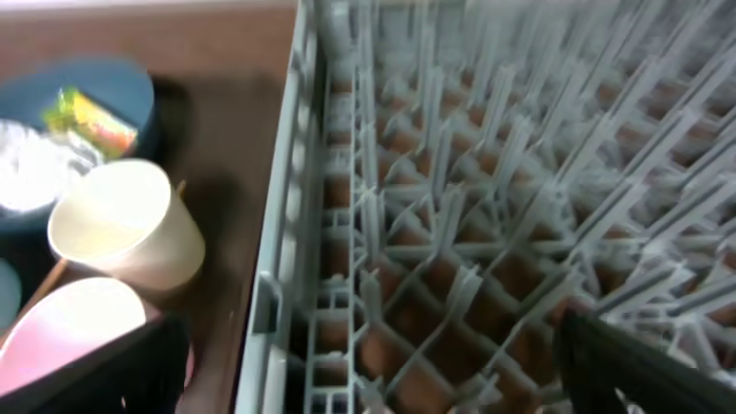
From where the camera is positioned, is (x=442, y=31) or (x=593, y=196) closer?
(x=593, y=196)

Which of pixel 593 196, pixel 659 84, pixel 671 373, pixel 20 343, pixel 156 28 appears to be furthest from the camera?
pixel 156 28

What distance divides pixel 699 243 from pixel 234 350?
355mm

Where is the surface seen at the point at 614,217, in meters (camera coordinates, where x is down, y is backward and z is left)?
(0.008, -0.247, -0.167)

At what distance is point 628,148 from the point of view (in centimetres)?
33.0

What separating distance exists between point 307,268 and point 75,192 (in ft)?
0.53

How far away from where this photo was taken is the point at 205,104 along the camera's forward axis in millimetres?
403

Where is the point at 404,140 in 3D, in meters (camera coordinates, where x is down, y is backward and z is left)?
(-0.062, -0.357, -0.038)

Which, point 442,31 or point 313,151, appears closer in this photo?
point 313,151

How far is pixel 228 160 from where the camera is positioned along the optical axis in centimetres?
35.8

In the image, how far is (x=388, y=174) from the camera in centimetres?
32.8

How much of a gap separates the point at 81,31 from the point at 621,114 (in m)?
0.65

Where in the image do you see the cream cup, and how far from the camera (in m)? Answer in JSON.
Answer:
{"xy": [122, 224], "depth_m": 0.237}

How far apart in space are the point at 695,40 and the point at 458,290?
39.8 centimetres

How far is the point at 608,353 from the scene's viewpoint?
7.5 centimetres

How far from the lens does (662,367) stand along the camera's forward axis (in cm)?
6.4

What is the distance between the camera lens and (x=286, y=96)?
0.858 feet

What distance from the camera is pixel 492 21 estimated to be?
1.195ft
